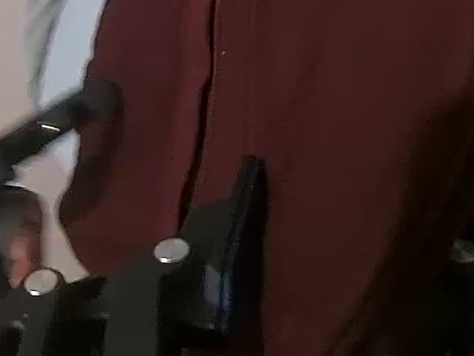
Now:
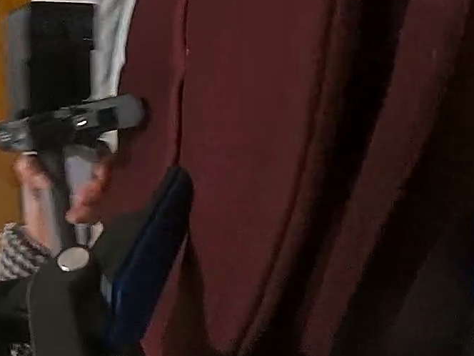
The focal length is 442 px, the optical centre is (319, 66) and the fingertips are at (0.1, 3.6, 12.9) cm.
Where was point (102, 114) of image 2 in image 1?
[74, 110]
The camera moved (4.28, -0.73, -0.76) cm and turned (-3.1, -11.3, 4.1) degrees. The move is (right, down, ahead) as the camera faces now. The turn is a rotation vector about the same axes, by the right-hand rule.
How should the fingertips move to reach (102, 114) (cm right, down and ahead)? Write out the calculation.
Same point in image 1: (74, 110)
Lens distortion: too large to triangulate
Estimated depth ≈ 26.0 cm
Right of the camera ≈ -14.1 cm
Down from the camera ≈ 3.1 cm
Offset = (right, down, depth) - fingertips = (-14.1, 3.1, 26.0) - (0.1, 3.6, 12.9) = (-14.2, -0.5, 13.1) cm
Between the fingers? no
